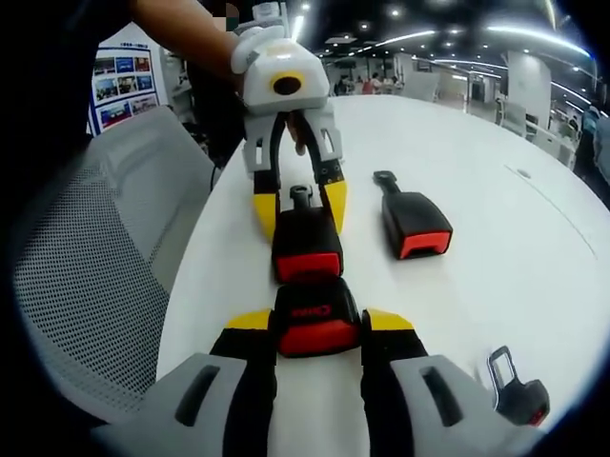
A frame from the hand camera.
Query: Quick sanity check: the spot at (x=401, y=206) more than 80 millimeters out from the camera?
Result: yes
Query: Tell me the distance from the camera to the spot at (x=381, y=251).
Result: 176 millimeters
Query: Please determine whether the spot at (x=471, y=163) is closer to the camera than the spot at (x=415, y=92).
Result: yes
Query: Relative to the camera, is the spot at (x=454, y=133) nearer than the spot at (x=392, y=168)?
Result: no
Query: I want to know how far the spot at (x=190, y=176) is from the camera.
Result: 329 millimeters
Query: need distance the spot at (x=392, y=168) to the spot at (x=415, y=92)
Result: 1540 millimeters
